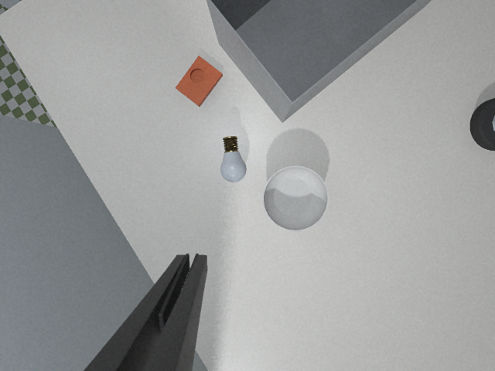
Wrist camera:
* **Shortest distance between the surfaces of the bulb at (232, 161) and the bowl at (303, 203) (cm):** 3.9
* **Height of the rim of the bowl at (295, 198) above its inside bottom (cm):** 3.4
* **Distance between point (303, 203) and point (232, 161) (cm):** 14.7
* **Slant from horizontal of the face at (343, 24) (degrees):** 0
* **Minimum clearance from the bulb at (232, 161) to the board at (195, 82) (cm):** 7.4
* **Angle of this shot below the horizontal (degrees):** 87
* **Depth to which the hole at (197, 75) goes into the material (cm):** 0.7
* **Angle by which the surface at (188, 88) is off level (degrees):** 0
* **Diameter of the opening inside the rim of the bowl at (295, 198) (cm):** 10.4
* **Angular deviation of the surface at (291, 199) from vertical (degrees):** 90
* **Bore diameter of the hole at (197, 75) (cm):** 2.6
